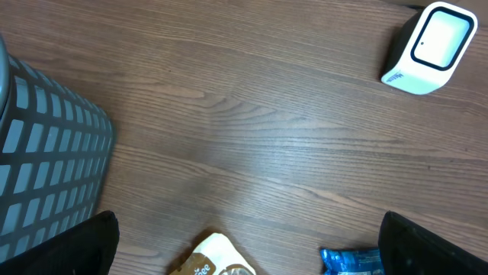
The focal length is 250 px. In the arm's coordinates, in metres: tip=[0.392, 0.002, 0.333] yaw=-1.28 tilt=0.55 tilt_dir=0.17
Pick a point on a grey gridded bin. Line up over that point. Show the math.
Grey gridded bin: at (56, 129)
Spot straight below the gripper: (230, 174)
Offset right in the image ≈ -0.175 m
Offset up in the image ≈ 0.053 m
Image right, in the arm's axes = (cos(yaw), sin(yaw)) = (cos(-1.28), sin(-1.28)) = (0.287, -0.958)
Image up, in the arm's axes = (-sin(yaw), cos(yaw)) = (0.958, 0.287)
Move = offset right · image right + offset up · image up = -0.175 · (0.287, -0.958) + 0.053 · (0.958, 0.287) = (0.001, 0.183) m
Goal = tip + move = (0.392, 0.002) + (0.001, 0.183) = (0.393, 0.185) m
Distance to move = √(0.001² + 0.183²) = 0.183 m
Already lined up (within 0.02 m)? 0.183 ≥ 0.02, so no
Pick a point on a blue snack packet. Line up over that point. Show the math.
Blue snack packet: at (346, 262)
Spot straight below the gripper: (230, 174)
Offset right in the image ≈ 0.198 m
Offset up in the image ≈ -0.147 m
Image right, in the arm's axes = (cos(yaw), sin(yaw)) = (cos(-1.28), sin(-1.28)) = (0.287, -0.958)
Image up, in the arm's axes = (-sin(yaw), cos(yaw)) = (0.958, 0.287)
Move = offset right · image right + offset up · image up = 0.198 · (0.287, -0.958) + (-0.147) · (0.958, 0.287) = (-0.084, -0.232) m
Goal = tip + move = (0.392, 0.002) + (-0.084, -0.232) = (0.308, -0.230) m
Distance to move = √((-0.084)² + (-0.232)²) = 0.247 m
Already lined up (within 0.02 m)? 0.247 ≥ 0.02, so no
